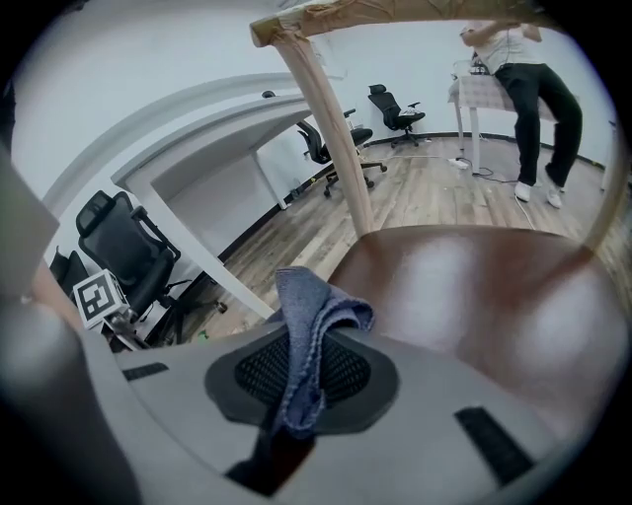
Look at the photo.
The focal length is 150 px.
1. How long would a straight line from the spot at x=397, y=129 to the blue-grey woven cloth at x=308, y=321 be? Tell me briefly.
Just about 304.6cm.
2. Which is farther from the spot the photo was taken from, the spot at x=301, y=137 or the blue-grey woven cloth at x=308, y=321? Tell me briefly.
The spot at x=301, y=137 lies farther out.
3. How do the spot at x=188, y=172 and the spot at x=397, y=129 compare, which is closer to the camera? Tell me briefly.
The spot at x=188, y=172, by the look of it.
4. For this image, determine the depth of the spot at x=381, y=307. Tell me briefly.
Close to 11.3cm.
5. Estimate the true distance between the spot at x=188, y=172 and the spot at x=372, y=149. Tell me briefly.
280.6cm or so.
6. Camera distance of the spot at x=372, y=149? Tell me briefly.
Roughly 221.1cm from the viewpoint.
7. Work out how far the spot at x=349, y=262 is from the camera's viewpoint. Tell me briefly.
16.7cm or so.
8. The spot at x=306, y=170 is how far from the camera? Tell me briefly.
About 181.1cm.
